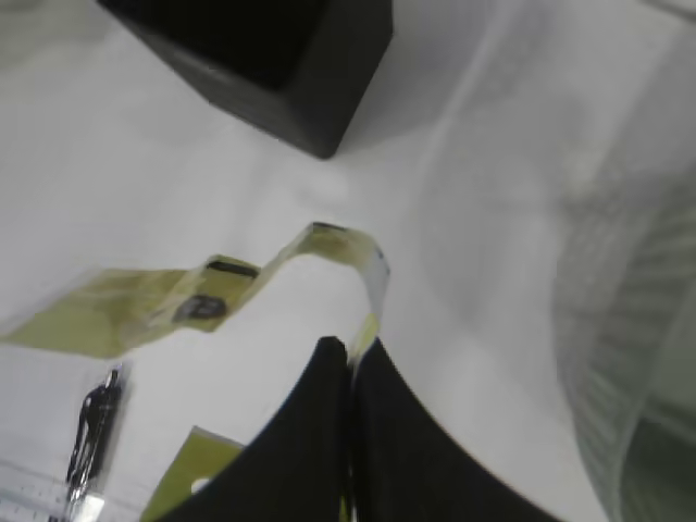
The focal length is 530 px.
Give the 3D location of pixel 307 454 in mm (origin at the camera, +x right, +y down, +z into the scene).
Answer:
(-6, 30, 74)

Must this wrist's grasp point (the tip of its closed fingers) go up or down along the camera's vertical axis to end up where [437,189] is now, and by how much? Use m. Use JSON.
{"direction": "up", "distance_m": 0.049}

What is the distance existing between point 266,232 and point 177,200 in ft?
0.162

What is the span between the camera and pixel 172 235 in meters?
0.272

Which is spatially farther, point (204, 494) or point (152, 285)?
point (152, 285)

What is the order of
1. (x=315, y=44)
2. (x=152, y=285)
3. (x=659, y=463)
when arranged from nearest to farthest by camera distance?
(x=315, y=44) → (x=659, y=463) → (x=152, y=285)

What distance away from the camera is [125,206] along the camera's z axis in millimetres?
276

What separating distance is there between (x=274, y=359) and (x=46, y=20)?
0.714ft

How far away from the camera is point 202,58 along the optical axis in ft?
0.607

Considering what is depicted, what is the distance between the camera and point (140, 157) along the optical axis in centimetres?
27.6

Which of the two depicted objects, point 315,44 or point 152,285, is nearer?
point 315,44

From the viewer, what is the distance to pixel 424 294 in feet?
0.832

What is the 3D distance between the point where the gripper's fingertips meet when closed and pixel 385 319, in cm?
13.6

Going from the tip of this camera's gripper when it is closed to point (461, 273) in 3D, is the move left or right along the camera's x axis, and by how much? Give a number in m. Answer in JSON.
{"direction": "right", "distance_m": 0.054}

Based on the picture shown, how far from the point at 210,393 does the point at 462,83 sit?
0.637 ft

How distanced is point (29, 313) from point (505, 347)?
0.787 ft

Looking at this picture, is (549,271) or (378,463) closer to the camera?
(378,463)

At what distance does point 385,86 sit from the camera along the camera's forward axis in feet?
0.855

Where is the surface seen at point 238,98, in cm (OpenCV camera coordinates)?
(-4.4, -5.6, 21.4)

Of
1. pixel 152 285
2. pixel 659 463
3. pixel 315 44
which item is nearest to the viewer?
pixel 315 44

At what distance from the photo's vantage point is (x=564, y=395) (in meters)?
0.243

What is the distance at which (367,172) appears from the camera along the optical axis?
260mm

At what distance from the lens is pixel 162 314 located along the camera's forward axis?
270 millimetres

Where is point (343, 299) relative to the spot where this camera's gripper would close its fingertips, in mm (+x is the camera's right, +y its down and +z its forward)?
(-2, 4, 138)

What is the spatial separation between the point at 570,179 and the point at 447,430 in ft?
0.422

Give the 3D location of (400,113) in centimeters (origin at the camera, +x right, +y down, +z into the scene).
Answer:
(2.5, -6.1, 25.9)

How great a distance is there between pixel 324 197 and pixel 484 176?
77 millimetres
